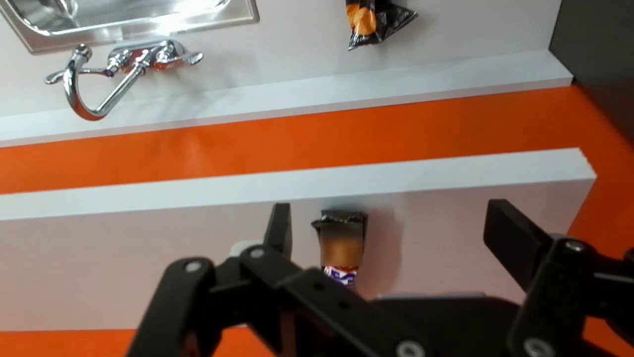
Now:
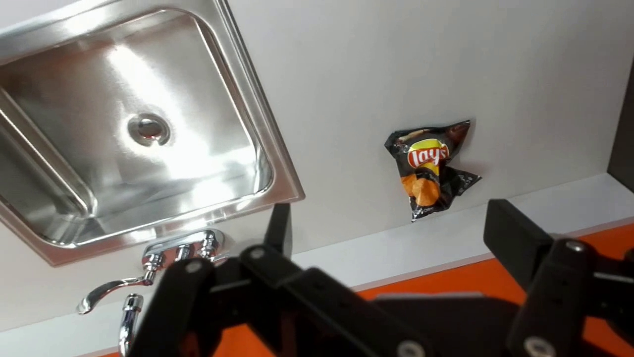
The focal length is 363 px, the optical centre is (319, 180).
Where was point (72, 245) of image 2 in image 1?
[46, 32]
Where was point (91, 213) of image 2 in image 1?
[71, 13]
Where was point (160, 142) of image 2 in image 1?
out of view
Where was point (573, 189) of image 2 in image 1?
[512, 60]
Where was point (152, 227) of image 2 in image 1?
[120, 27]
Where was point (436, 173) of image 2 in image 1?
[373, 1]
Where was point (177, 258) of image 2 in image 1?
[139, 59]
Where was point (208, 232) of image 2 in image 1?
[169, 42]
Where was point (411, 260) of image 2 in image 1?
[346, 96]
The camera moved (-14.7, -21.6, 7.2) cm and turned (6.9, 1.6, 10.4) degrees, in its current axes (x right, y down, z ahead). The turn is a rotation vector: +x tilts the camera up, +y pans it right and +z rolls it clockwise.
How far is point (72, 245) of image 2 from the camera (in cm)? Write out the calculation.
In image 1: (46, 32)
Lens distortion: small
Without the rotation = (46, 32) rotated by (-6.9, -1.6, -10.4) degrees = (21, 129)
Disparity in y = 129 - 245 = -116 px
Pixels from centre = 129 - 180 = -51 px
Depth = (focal length * move down - pixels from centre * move ahead) / disparity = (363 * (-21.6) - (-51) * 7.2) / (-116) = (-7840.8 - (-367.2)) / (-116) = -7473.6 / (-116) = 64.4 cm
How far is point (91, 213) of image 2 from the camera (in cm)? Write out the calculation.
In image 1: (71, 13)
Lens distortion: small
Without the rotation = (71, 13) rotated by (-6.9, -1.6, -10.4) degrees = (44, 107)
Disparity in y = 107 - 213 = -106 px
Pixels from centre = 107 - 180 = -73 px
Depth = (focal length * move down - pixels from centre * move ahead) / disparity = (363 * (-21.6) - (-73) * 7.2) / (-106) = (-7840.8 - (-525.6)) / (-106) = -7315.2 / (-106) = 69.0 cm
